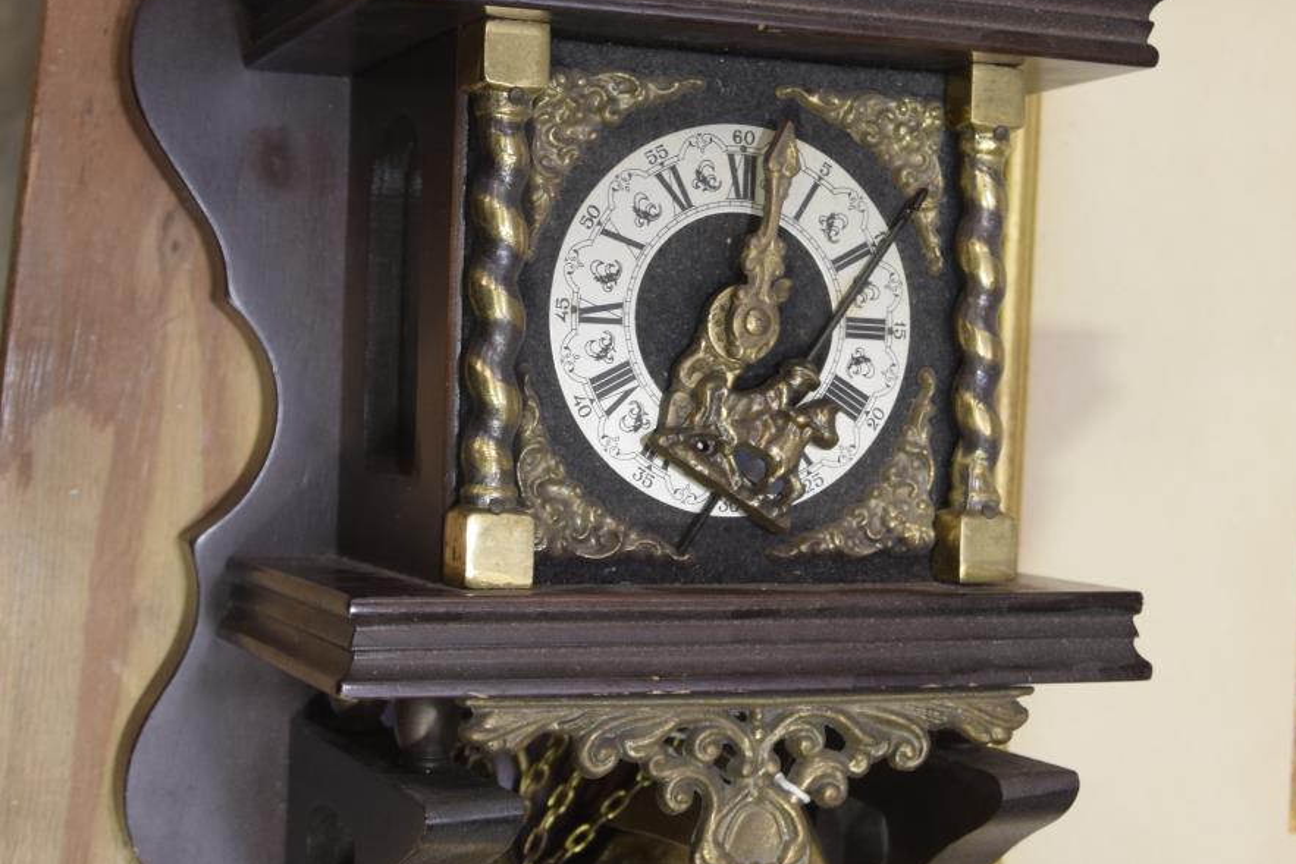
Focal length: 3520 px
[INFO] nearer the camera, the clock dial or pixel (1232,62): The clock dial.
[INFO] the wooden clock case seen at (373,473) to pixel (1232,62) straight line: 33.3 centimeters.
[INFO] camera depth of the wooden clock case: 97.4 centimeters.
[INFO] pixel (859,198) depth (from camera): 95.7 centimeters.
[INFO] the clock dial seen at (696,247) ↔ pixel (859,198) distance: 5.0 centimeters.
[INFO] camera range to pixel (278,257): 101.3 centimeters.
